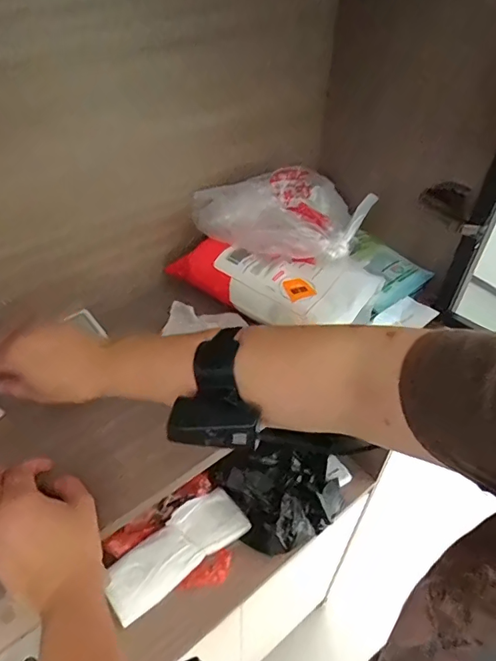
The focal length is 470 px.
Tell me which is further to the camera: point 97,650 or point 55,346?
point 55,346

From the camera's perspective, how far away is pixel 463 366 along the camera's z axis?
28.2cm

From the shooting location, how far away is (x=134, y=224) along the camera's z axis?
0.610 meters

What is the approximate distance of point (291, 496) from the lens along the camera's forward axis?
881 millimetres

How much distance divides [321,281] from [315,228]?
0.209 ft

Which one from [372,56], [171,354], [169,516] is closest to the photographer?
[171,354]

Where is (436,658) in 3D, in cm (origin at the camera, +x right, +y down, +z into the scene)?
(8.7, 15.1, 21.7)

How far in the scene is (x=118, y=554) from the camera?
2.862 ft

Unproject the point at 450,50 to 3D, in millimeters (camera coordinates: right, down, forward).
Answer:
(195, -270, 452)

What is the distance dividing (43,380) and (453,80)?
515 millimetres

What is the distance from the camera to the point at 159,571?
0.865 m

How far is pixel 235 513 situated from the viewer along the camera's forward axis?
2.991 ft

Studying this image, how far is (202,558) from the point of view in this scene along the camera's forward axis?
0.892 m

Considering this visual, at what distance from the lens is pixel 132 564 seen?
854 millimetres

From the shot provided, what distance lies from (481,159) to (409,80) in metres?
0.159

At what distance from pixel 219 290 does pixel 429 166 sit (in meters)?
0.375

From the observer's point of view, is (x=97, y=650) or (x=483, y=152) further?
(x=483, y=152)

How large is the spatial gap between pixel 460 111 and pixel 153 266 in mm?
425

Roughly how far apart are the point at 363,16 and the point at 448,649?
57.3cm

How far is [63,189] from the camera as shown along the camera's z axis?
564mm

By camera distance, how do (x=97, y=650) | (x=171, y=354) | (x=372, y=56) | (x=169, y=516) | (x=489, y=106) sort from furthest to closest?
(x=169, y=516)
(x=372, y=56)
(x=489, y=106)
(x=171, y=354)
(x=97, y=650)

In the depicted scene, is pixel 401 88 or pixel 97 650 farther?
pixel 401 88

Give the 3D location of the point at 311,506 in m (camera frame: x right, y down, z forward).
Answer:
(0.120, 0.331, 0.885)
